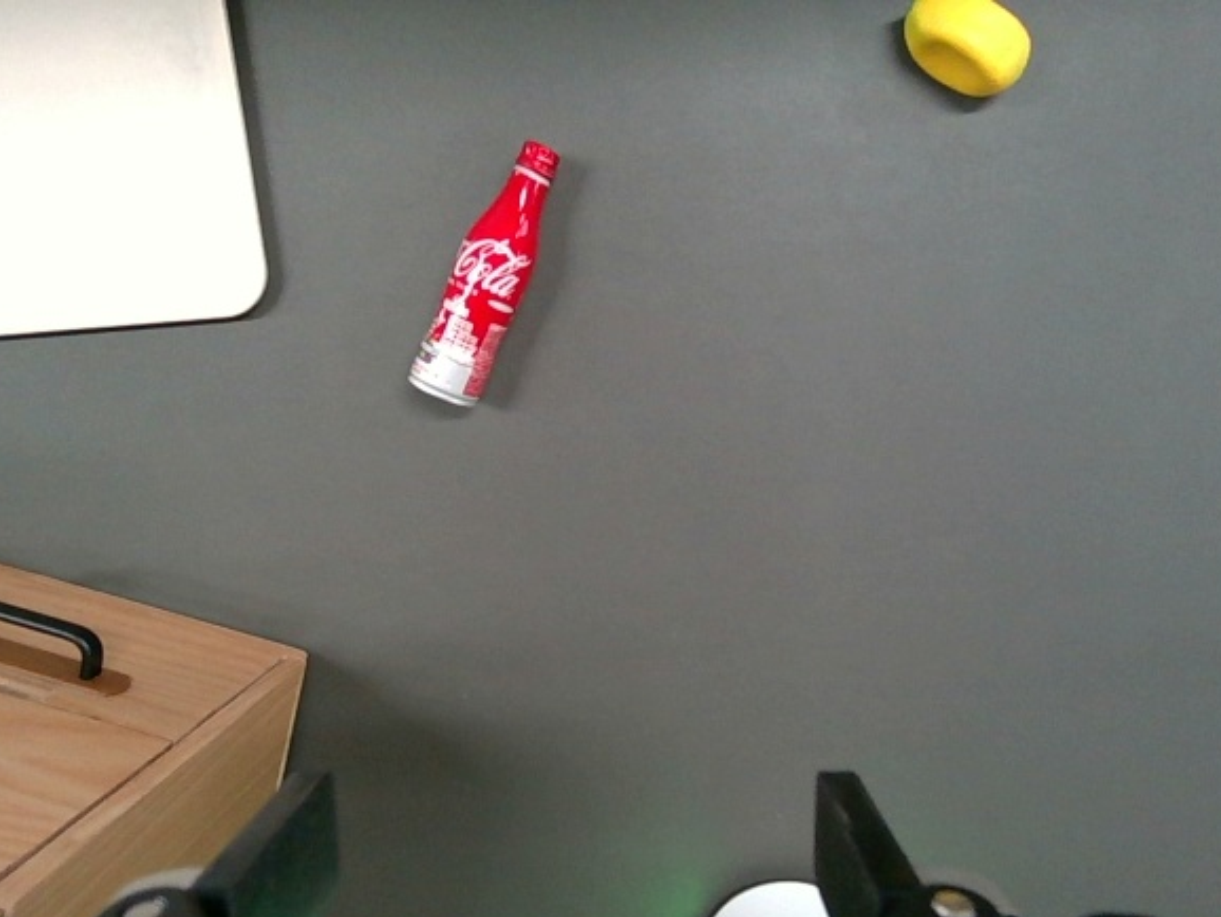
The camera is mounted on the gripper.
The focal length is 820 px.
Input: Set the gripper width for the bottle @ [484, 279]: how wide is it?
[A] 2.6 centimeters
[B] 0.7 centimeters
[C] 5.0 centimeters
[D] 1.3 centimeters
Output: C
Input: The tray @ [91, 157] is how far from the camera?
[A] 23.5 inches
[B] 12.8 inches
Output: A
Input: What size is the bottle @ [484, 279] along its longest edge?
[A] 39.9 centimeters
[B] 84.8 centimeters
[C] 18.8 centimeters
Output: C
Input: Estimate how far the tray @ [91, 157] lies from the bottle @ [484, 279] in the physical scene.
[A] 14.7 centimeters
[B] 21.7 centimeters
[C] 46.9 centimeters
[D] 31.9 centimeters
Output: D
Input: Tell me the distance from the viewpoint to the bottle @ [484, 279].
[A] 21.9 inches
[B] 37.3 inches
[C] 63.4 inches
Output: A
